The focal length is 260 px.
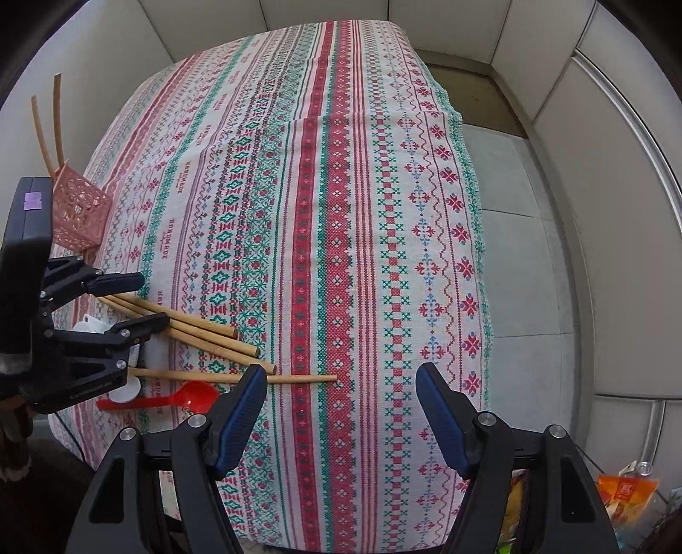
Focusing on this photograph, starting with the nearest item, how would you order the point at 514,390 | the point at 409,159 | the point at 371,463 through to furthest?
the point at 371,463, the point at 409,159, the point at 514,390

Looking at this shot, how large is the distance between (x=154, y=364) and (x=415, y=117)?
0.338 metres

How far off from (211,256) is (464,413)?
0.683 feet

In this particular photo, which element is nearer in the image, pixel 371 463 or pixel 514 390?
pixel 371 463

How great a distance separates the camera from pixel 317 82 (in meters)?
0.241

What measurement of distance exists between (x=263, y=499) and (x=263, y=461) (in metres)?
0.039

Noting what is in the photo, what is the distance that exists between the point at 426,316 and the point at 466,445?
0.390ft

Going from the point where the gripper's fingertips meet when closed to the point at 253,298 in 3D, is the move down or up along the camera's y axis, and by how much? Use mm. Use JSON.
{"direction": "up", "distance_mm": 37}

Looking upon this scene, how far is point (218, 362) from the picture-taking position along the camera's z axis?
7.22 inches

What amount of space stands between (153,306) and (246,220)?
115 millimetres

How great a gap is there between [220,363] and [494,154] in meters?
0.791

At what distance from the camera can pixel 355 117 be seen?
0.210 m

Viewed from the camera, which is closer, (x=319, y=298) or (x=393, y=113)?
(x=319, y=298)

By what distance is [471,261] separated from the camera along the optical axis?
185 mm

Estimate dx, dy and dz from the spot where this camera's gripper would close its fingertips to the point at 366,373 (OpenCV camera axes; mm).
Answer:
(16, 14, 47)

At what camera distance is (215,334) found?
184 mm

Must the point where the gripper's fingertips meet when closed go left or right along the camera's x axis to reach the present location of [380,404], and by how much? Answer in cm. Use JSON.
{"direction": "right", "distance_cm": 2.5}

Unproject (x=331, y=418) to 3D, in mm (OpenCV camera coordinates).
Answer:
(-8, 84, 172)

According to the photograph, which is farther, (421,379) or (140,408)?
(140,408)

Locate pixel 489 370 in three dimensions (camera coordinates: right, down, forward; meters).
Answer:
(0.116, 0.056, 0.179)

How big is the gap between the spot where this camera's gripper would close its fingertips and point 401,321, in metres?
0.069

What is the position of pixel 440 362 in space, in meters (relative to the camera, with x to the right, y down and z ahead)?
(0.069, 0.044, 0.172)

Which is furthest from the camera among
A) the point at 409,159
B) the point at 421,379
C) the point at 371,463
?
the point at 409,159

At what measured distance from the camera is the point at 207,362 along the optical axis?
0.184 meters

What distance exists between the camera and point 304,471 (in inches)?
6.47

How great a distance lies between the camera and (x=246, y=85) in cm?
25.0

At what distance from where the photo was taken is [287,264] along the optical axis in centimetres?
19.3
